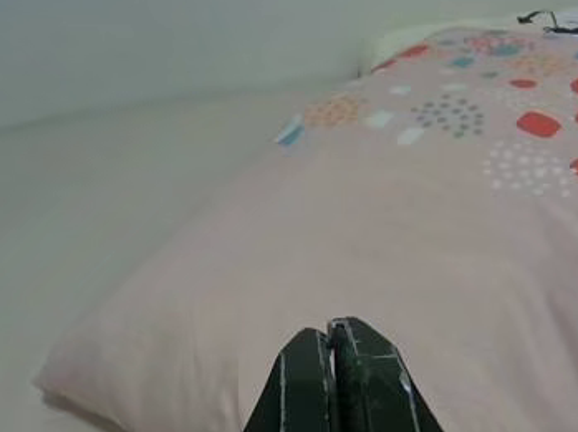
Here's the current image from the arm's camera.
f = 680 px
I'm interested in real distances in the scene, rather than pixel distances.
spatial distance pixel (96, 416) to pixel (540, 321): 13.3 in
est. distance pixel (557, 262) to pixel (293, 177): 7.5 in
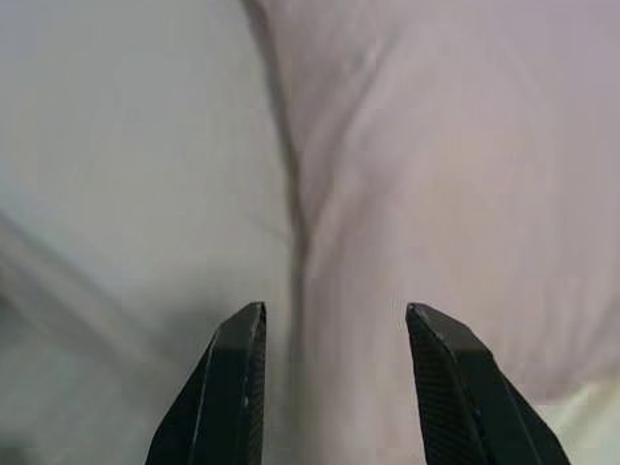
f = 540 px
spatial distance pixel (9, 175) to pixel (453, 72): 11.9 in
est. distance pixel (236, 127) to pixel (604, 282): 10.0 in
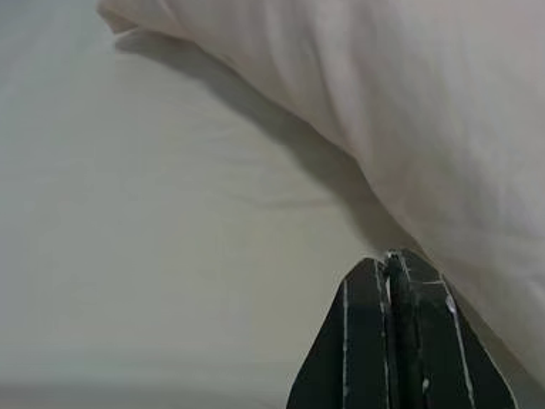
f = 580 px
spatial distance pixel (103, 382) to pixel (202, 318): 2.0 in
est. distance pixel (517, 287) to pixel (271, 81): 6.2 in
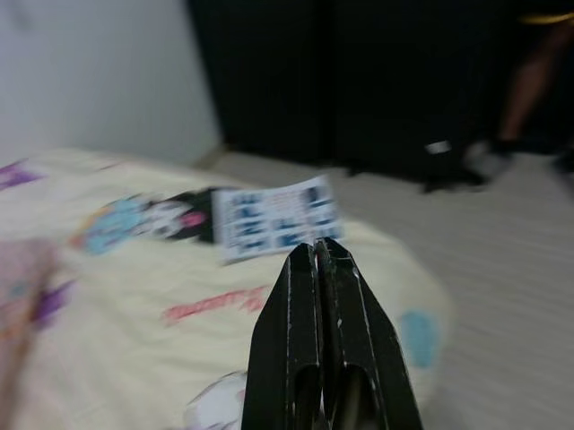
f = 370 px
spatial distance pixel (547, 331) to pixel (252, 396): 40.0 in
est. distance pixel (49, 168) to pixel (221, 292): 22.3 in
